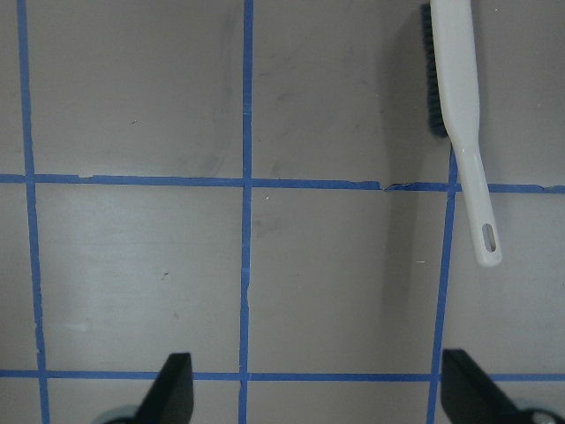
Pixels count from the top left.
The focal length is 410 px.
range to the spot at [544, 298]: 50.2 cm.
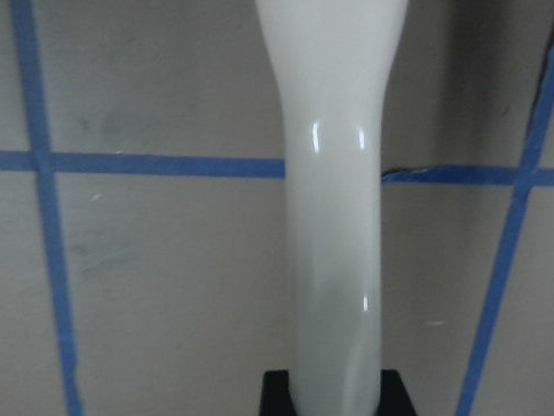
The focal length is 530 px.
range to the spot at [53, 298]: 29.2 cm.
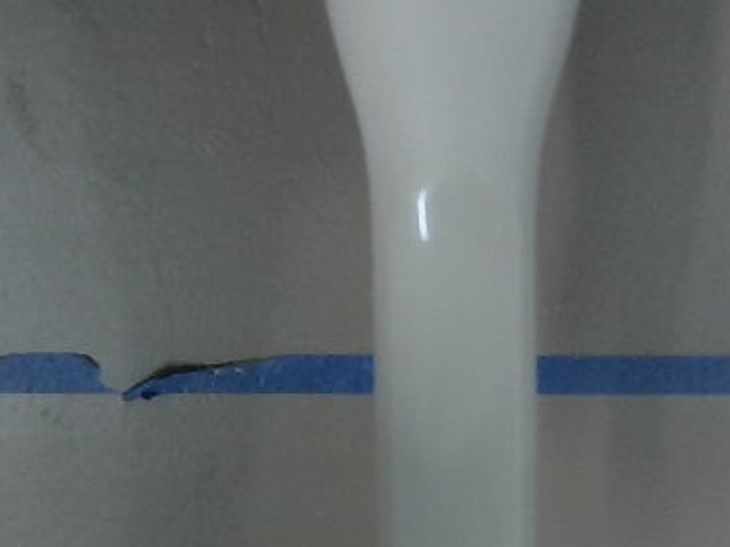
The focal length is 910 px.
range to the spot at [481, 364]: 13.4 cm.
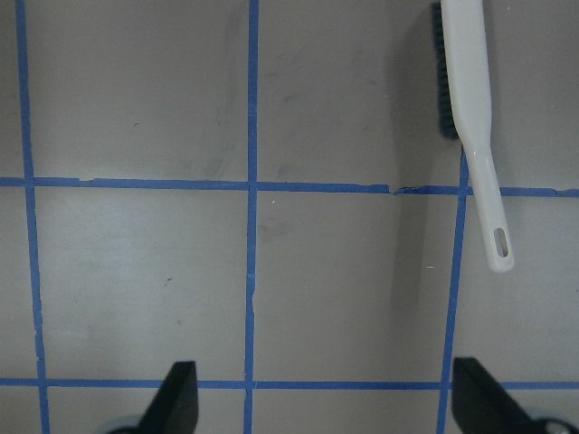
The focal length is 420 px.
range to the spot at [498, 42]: 45.4 cm.
